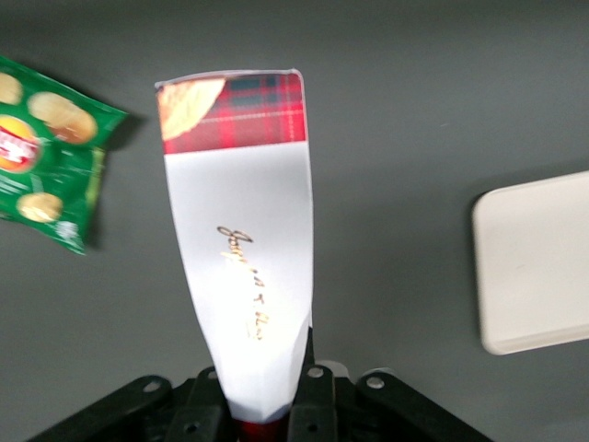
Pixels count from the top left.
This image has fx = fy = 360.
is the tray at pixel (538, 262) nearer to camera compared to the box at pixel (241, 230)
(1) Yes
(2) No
(2) No
